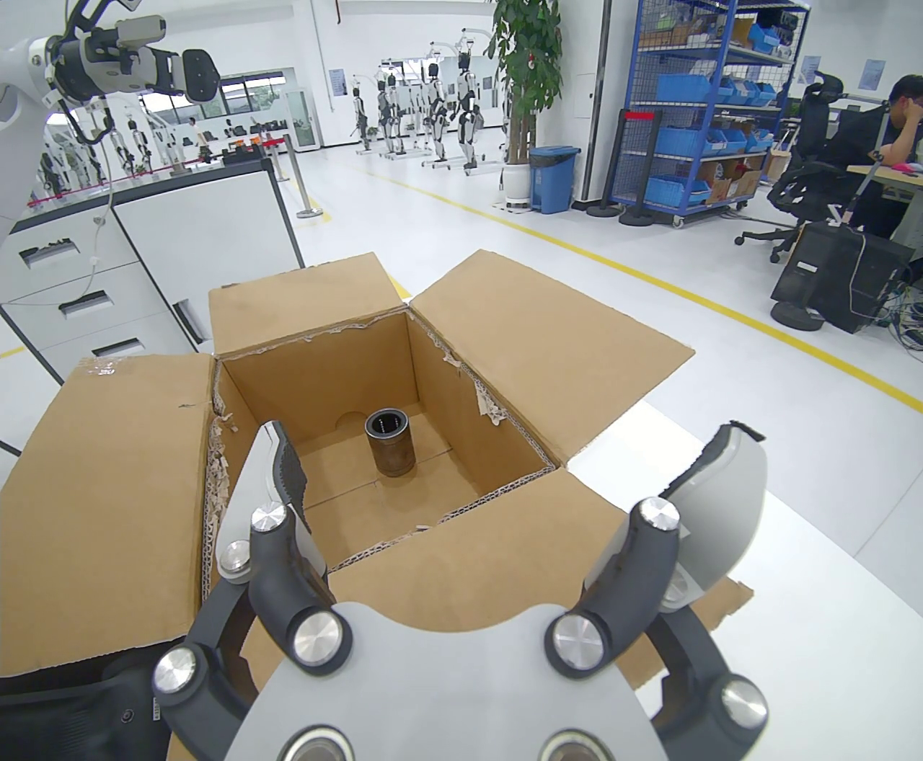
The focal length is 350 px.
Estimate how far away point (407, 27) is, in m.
4.51
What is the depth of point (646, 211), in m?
3.19
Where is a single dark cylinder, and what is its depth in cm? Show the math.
Location: (390, 444)
Edges: (383, 408), (396, 477)
Apparent span = √((396 - 383)² + (477 - 408)²) = 70 px
Real span ≈ 8.5 cm
Depth = focal length × real span / apparent span = 350 × 8.5 / 70 = 42.5 cm
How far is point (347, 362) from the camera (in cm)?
46.3
